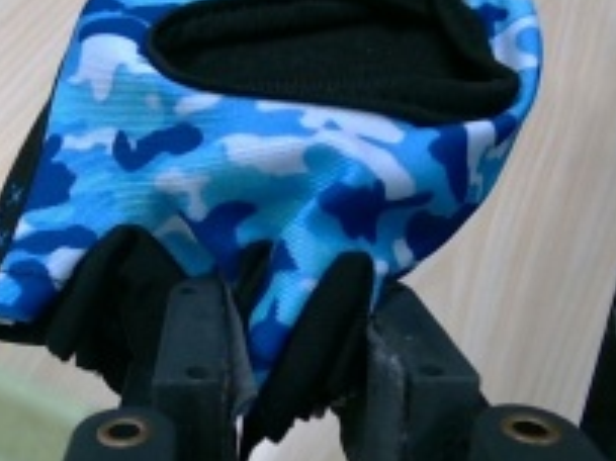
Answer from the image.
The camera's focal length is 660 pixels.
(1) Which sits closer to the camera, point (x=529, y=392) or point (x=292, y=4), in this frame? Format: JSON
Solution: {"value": "point (x=292, y=4)"}
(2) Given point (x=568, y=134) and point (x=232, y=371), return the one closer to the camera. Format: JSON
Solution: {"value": "point (x=232, y=371)"}
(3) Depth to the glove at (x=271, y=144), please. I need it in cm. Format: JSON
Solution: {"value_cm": 8.8}
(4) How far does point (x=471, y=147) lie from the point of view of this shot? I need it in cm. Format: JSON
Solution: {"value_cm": 9.1}
